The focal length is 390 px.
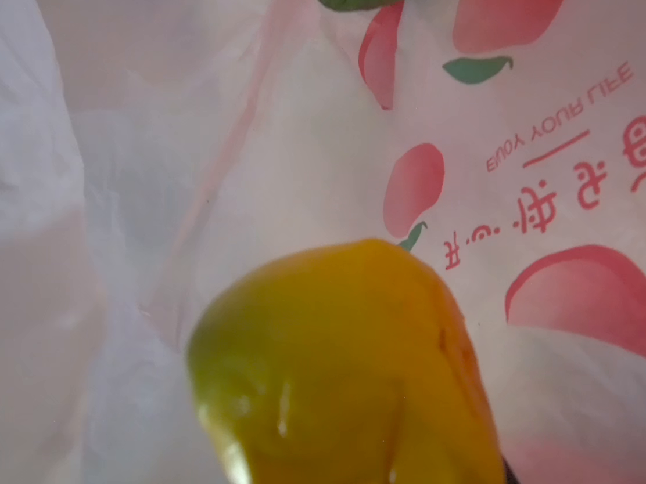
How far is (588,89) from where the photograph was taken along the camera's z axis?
0.139 metres

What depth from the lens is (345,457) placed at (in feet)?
0.195

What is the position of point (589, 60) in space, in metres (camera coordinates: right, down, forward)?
(0.105, -0.067, 0.135)

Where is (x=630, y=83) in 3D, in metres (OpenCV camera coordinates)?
(0.114, -0.055, 0.125)

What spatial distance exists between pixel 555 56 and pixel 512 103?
28 mm

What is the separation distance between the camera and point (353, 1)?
18.9 cm

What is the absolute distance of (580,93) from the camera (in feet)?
0.466

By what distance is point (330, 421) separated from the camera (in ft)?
0.203

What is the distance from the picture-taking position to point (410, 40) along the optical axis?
215 mm

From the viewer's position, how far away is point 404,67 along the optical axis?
226mm

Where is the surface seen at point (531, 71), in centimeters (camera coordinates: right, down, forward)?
(9.3, -7.1, 15.8)

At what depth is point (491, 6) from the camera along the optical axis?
0.167 meters

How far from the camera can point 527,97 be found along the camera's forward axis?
0.164m
